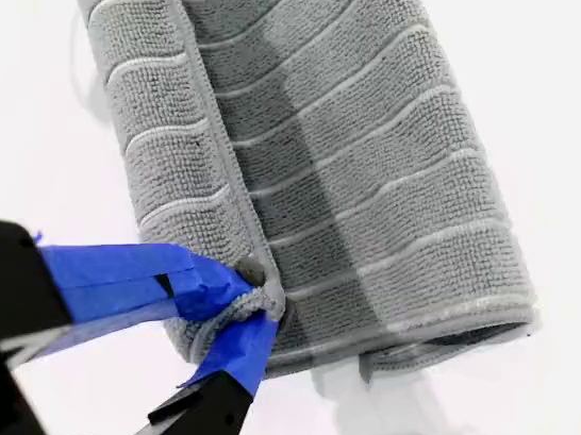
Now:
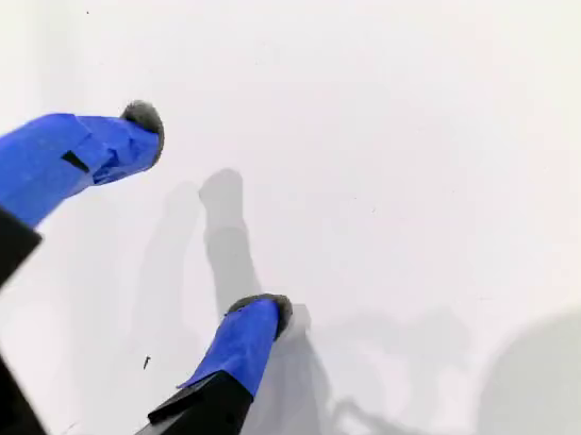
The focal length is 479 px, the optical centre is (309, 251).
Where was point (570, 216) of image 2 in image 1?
out of view
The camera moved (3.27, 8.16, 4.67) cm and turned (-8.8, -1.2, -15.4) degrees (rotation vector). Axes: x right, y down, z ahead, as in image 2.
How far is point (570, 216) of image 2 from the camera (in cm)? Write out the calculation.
In image 1: out of view, so can't triangulate
Estimated depth ≈ 12.4 cm
